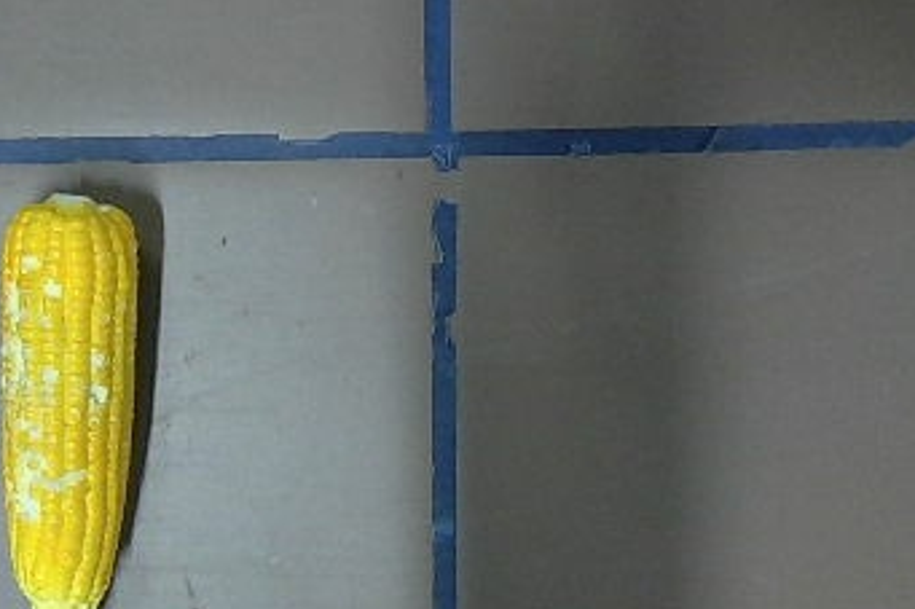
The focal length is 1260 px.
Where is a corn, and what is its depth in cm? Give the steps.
Position in the image: (65, 274)
Endpoints: (4, 429), (130, 429)
Apparent size = 130 - 4 = 126 px
Actual size ~ 4.5 cm
Depth = focal length * actual size / apparent size = 1260 * 4.5 / 126 = 45.0 cm
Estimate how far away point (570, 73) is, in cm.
46.5
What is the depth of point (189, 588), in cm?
50.8
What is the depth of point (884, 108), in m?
0.467
